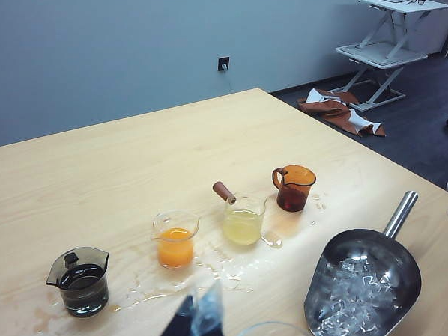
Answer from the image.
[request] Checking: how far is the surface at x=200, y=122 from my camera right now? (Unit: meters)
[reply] 0.817 meters
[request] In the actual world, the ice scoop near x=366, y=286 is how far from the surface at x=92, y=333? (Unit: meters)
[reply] 0.335 meters
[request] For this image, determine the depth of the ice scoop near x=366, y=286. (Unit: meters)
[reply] 0.434 meters
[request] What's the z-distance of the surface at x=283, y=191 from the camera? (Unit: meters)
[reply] 0.566 meters
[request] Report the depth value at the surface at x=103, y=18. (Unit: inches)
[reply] 68.0 inches
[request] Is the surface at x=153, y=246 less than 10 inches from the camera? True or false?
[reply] false
